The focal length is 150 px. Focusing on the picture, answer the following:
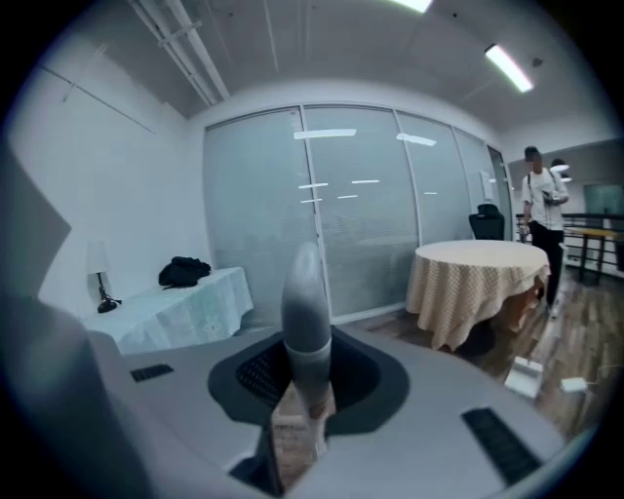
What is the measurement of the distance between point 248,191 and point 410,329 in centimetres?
196.6

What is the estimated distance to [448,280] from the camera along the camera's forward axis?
2.052 ft

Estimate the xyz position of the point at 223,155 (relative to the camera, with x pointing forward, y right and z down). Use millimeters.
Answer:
(1168, -892, -965)

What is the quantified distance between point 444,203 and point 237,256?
2364mm

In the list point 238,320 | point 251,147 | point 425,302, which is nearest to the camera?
point 425,302

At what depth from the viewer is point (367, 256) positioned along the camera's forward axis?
4.522ft

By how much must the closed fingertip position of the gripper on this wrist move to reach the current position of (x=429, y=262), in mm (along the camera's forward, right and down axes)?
(654, 710, 8)

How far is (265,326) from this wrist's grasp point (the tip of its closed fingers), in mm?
1558

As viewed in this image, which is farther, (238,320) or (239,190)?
(239,190)

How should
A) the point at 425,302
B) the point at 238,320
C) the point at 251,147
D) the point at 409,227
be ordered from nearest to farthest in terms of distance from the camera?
1. the point at 425,302
2. the point at 238,320
3. the point at 251,147
4. the point at 409,227

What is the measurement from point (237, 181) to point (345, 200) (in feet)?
3.38

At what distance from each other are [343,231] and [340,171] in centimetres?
57.5

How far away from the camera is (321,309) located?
0.224 feet

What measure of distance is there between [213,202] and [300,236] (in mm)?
925

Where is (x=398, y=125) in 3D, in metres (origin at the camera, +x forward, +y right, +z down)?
(1.223, 0.961, -1.453)

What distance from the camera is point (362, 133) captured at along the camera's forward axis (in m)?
1.22

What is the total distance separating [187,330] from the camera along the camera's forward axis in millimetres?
532

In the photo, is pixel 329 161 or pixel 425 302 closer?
pixel 425 302

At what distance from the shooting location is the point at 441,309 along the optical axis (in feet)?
2.19

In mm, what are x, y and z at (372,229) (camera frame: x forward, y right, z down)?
(1350, 569, -223)

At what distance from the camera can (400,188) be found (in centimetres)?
131.6

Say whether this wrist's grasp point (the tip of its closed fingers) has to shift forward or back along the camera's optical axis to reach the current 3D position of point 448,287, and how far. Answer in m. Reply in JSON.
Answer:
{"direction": "forward", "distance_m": 0.519}

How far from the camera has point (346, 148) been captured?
1237 millimetres

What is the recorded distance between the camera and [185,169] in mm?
1125

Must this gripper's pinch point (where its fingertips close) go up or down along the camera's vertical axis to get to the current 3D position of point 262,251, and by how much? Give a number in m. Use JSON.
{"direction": "up", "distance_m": 0.060}

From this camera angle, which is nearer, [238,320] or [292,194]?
[238,320]

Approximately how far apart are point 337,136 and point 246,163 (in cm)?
92.3
